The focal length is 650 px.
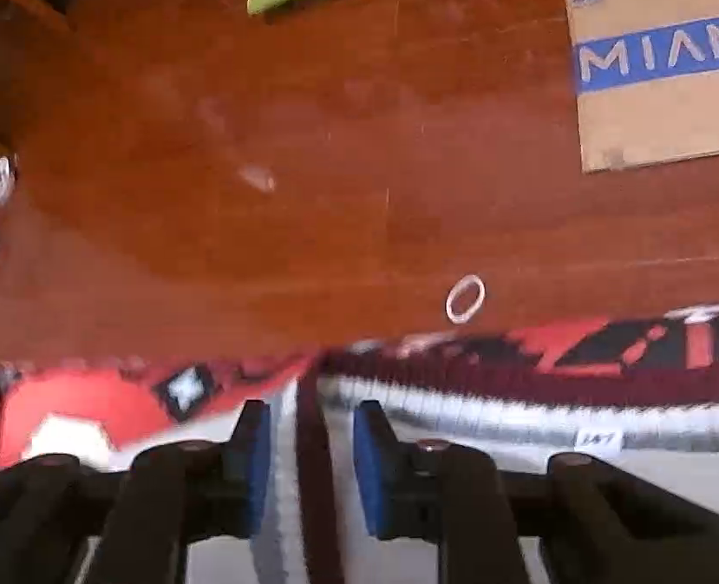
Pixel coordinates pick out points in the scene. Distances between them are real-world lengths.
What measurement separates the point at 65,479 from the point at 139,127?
1335mm

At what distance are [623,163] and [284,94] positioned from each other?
60.5cm

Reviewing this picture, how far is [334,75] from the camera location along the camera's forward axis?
3.345 feet

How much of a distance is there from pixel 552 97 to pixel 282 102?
18.81 inches

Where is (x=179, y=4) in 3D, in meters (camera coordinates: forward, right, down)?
(1.376, -0.417, -0.678)

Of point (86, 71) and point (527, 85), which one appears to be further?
point (86, 71)

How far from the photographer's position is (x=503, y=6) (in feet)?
2.872

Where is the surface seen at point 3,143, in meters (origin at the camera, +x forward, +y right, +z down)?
(1.657, -1.045, -0.432)

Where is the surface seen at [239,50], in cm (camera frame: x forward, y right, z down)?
(118.3, -22.9, -47.0)

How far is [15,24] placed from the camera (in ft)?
6.500

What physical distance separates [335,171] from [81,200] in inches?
26.75

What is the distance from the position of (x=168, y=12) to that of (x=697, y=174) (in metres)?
1.247

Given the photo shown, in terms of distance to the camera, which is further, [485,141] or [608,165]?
[485,141]

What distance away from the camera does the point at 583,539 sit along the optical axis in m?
0.070

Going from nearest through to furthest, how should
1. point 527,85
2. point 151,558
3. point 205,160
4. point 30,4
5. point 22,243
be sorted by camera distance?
1. point 151,558
2. point 527,85
3. point 205,160
4. point 22,243
5. point 30,4

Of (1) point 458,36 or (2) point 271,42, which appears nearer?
(1) point 458,36

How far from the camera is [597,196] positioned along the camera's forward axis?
0.710 m

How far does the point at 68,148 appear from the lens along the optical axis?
4.695ft

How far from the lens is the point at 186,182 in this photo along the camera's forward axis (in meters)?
1.129

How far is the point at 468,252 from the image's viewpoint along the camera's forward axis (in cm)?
78.6

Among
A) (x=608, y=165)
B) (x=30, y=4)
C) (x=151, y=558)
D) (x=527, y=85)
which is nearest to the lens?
(x=151, y=558)

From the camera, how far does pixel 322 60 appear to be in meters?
1.046

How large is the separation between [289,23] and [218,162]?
0.985 ft
